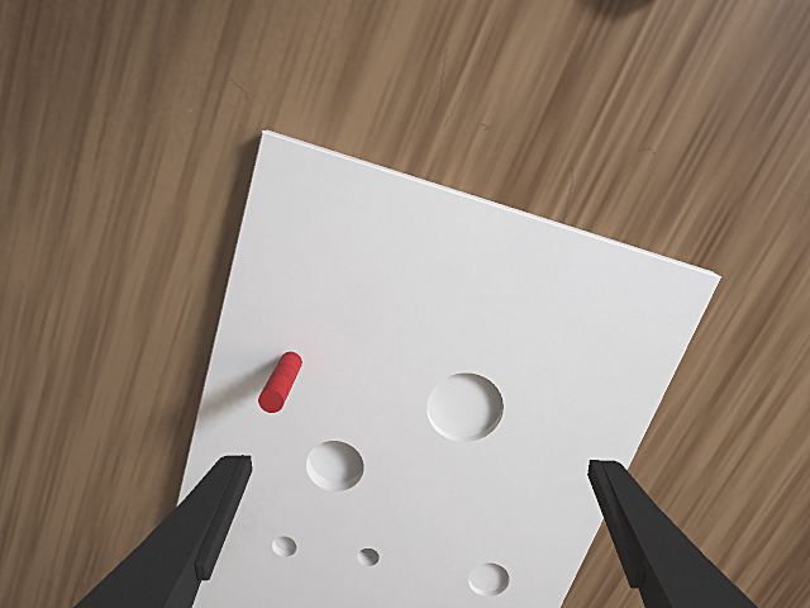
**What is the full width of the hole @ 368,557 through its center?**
Approx. 0.9 centimetres

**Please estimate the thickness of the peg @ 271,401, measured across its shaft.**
Approx. 0.8 centimetres

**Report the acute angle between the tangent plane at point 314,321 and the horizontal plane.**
Approx. 0 deg

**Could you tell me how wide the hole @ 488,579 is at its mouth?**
Approx. 1.7 centimetres

